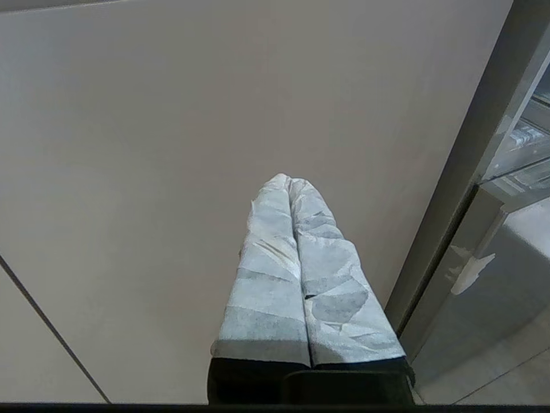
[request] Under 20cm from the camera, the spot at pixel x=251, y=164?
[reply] No
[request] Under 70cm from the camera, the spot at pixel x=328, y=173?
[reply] Yes
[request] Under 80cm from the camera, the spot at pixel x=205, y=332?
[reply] Yes
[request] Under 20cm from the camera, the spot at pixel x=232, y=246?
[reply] No
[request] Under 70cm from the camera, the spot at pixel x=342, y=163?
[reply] Yes
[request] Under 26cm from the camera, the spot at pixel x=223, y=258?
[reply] No
